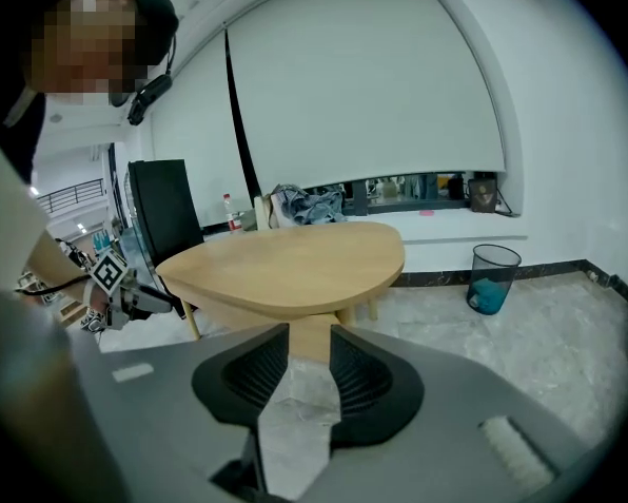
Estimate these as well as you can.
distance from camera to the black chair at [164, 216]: 0.74 m
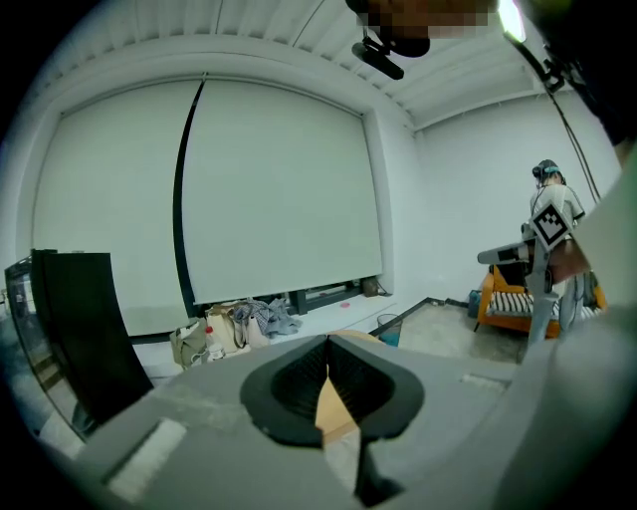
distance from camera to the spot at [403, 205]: 1.45 m
